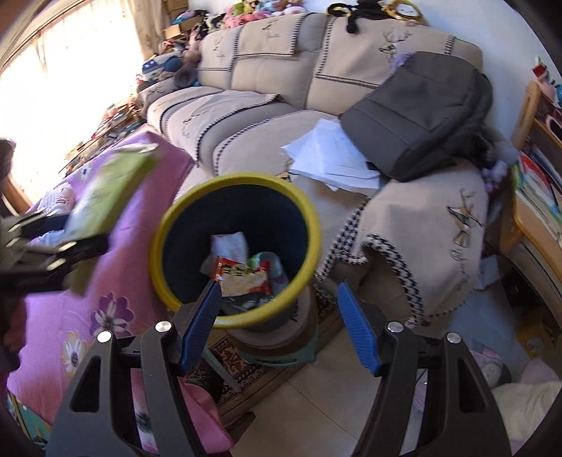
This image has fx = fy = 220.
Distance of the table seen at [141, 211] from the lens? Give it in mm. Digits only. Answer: 253
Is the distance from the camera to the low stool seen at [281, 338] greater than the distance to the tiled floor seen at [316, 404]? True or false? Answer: false
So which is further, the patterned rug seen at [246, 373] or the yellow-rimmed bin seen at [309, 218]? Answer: patterned rug
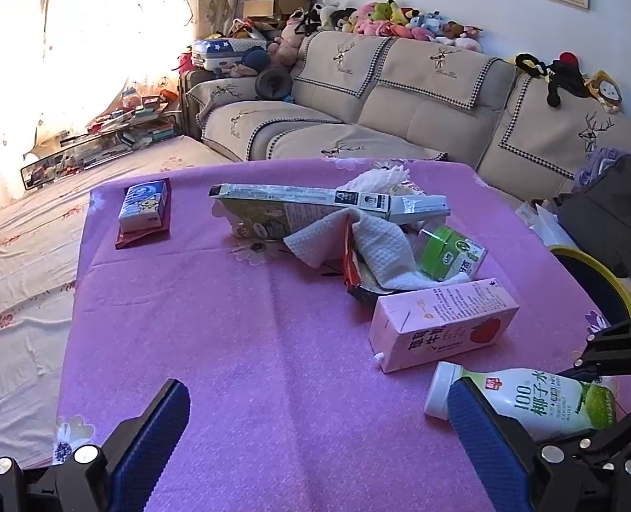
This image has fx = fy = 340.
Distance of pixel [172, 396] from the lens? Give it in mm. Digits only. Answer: 95
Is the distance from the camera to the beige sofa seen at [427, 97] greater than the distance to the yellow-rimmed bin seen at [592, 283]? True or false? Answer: true
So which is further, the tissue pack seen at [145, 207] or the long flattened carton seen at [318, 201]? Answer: tissue pack
